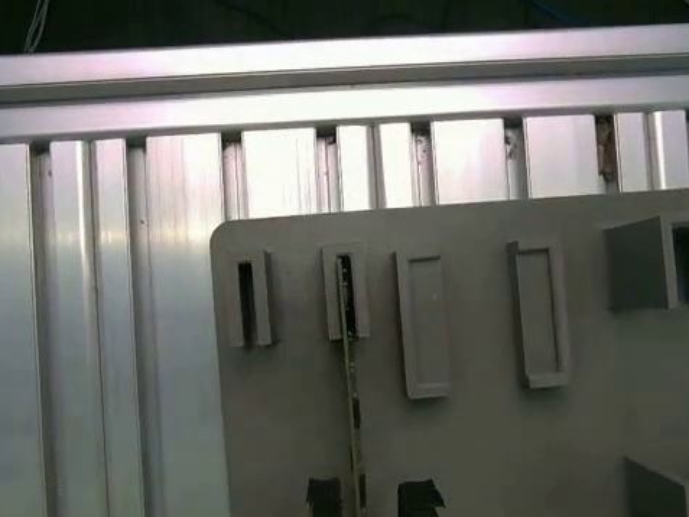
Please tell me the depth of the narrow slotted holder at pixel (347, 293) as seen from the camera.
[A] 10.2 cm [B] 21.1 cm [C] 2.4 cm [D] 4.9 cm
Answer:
B
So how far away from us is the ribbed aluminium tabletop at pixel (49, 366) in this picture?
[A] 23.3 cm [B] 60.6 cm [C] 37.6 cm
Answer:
A
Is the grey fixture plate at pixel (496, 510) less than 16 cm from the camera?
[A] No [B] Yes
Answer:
A
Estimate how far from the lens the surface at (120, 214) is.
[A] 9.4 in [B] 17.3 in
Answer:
A
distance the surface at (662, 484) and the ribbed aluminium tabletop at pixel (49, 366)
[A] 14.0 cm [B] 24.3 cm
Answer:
B
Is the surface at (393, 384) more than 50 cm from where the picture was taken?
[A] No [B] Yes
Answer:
A
